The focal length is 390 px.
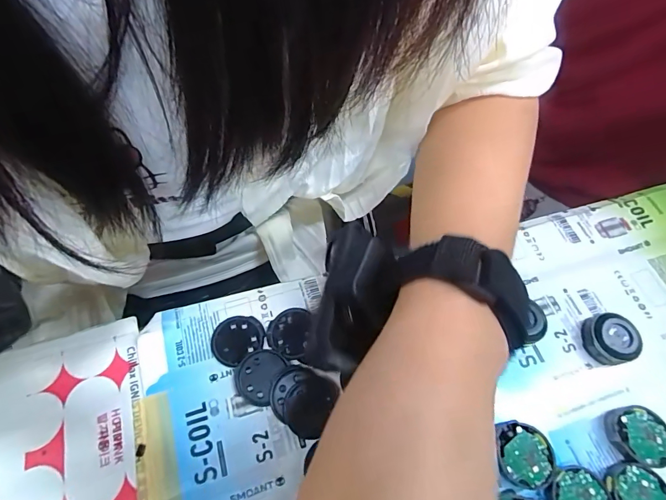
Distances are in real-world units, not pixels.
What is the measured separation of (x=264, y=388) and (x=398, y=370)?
10.7 centimetres

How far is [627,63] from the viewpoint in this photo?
442 millimetres

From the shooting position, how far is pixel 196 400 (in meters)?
0.212

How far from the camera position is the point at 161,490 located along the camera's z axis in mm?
190

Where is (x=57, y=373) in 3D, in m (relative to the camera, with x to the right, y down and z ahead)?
(-0.152, 0.068, 0.211)

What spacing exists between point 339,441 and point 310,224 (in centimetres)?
18.6

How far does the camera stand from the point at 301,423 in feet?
0.694

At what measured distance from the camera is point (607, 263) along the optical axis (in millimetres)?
280

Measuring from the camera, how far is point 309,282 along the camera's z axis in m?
0.252

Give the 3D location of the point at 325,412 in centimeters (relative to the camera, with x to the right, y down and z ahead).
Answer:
(-0.5, 8.8, 21.5)

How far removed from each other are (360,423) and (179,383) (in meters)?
0.129

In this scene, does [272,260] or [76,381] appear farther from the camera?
[272,260]

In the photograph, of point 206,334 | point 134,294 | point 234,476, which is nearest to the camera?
point 234,476

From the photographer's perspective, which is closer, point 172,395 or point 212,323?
point 172,395

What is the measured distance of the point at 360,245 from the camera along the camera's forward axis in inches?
7.08

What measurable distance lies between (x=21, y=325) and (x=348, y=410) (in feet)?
0.458

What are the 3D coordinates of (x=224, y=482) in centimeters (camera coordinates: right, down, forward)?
(-5.4, 11.5, 19.5)

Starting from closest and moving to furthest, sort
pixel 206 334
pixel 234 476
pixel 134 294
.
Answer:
pixel 234 476 < pixel 206 334 < pixel 134 294

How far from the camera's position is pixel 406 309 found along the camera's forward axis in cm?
14.2

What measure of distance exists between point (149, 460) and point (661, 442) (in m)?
0.267

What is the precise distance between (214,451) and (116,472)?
48mm

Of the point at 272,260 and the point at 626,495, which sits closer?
the point at 626,495

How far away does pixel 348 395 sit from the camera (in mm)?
133
